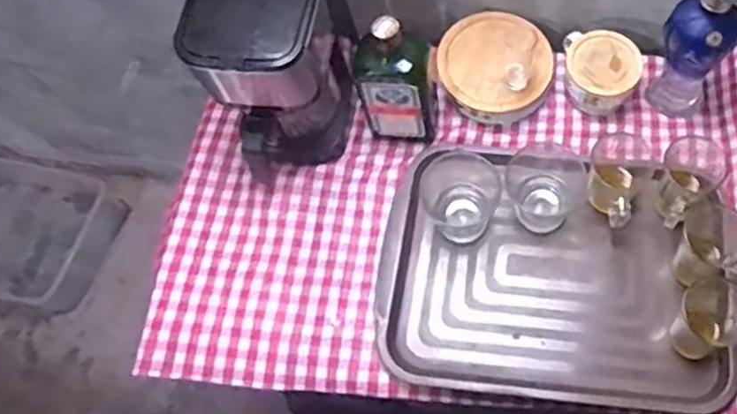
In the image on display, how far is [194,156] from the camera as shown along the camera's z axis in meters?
0.98

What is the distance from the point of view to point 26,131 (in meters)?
1.70

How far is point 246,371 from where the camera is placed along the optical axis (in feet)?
2.83

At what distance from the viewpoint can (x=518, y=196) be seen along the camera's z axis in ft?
2.78

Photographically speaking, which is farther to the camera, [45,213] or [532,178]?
[45,213]

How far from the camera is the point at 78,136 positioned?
1.67 meters

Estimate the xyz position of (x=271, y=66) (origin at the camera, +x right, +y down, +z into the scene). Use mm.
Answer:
(-95, -146, 727)

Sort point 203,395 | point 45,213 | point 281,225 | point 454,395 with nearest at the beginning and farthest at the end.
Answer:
point 454,395 < point 281,225 < point 203,395 < point 45,213

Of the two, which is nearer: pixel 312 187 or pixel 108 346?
pixel 312 187

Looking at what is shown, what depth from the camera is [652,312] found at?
0.81 m

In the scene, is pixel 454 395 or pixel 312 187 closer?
pixel 454 395

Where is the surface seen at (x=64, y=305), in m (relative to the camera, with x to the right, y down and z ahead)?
(-0.619, 0.196, 1.631)

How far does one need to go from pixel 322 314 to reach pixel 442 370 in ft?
0.53

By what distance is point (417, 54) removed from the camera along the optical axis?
80.3cm

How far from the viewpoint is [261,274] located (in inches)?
35.17

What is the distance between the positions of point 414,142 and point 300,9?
0.26 meters

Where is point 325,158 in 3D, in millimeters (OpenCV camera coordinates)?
(-50, -66, 919)

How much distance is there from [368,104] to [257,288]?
0.848 feet

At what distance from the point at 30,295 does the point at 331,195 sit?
3.137 ft

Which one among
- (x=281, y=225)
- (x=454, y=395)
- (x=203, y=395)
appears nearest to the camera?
(x=454, y=395)

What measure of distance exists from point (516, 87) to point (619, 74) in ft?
0.44

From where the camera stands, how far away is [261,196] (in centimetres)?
92.6

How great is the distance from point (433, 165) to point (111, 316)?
1011 mm
